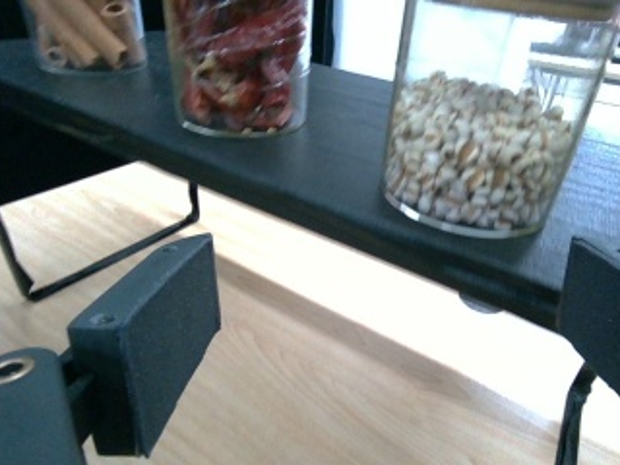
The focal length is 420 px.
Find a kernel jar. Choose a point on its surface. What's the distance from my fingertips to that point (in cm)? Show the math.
Where the fingertips would meet: pixel (384, 256), depth ≈ 11.2 cm
Kernel jar: pixel (498, 70), depth ≈ 12.1 cm
Ahead = object depth − fingertip depth = 12.1 − 11.2 = 0.9 cm
Right of the fingertips ≈ 3.4 cm
Down from the fingertips ≈ -5.3 cm
Straight-line distance = √(ahead² + right² + down²) = √(0.9² + 3.4² + (-5.3)²) = 6.4 cm
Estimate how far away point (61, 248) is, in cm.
45.7
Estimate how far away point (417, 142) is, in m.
0.138
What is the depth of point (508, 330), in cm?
41.6
